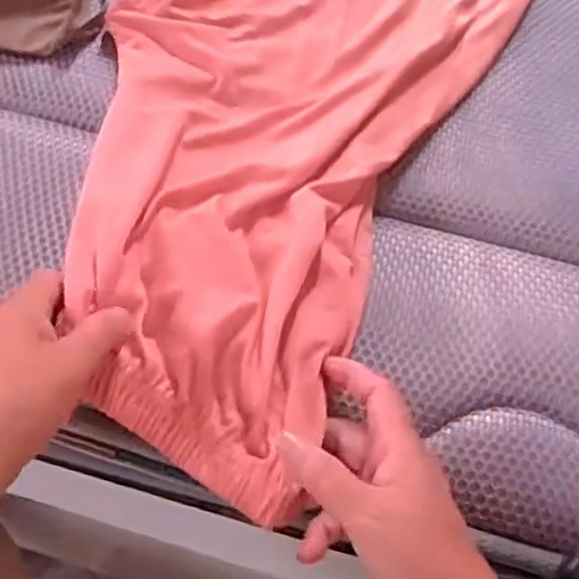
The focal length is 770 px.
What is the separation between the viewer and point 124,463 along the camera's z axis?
395mm

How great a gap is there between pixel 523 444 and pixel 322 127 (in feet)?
0.745

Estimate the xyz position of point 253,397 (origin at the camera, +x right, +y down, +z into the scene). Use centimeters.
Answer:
(-2.0, 5.4, 40.2)

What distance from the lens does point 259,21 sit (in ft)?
1.802

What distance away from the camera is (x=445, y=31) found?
22.01 inches

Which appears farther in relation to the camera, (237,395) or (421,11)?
(421,11)

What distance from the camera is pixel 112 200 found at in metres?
0.428

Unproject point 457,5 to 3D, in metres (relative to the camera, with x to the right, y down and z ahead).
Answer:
(0.126, -0.216, 0.575)

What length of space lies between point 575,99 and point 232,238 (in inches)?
11.11

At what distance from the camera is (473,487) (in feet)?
1.373

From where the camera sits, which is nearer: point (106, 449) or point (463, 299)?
point (106, 449)

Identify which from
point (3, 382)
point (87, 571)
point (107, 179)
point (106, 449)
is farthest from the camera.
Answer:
point (87, 571)

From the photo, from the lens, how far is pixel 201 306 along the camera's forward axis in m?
0.418

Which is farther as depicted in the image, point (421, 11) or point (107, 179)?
point (421, 11)

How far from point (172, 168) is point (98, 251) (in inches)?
3.36

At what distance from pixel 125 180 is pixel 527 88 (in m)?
0.301

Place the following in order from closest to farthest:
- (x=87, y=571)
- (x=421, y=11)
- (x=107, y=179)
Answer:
(x=107, y=179) < (x=421, y=11) < (x=87, y=571)

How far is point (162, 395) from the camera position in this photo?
40.0 cm

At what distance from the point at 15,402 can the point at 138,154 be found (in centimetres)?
17.6

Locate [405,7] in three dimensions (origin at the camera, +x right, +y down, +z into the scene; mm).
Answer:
(87, -214, 573)

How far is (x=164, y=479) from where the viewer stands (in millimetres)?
398

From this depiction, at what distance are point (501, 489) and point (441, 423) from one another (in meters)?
0.044

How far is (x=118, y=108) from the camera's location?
1.584 feet
